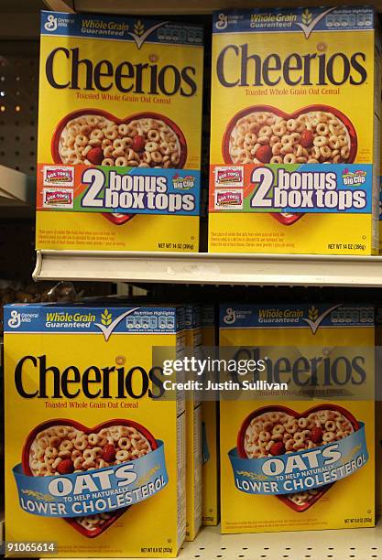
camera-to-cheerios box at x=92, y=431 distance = 44 inches.
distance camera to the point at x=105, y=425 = 44 inches.
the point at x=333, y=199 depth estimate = 43 inches.
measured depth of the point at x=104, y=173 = 44 inches.
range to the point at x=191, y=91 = 45 inches.
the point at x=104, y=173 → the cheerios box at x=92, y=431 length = 11 inches.
